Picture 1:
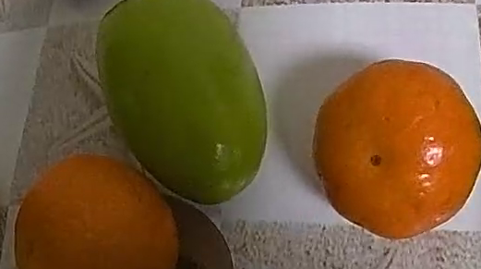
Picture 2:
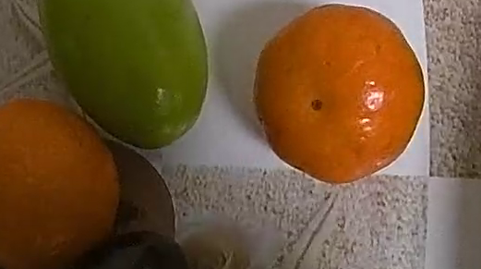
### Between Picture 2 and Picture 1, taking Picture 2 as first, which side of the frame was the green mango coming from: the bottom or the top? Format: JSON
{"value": "the top"}

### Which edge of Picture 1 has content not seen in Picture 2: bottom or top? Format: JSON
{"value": "top"}

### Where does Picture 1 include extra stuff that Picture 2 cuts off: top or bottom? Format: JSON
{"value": "top"}

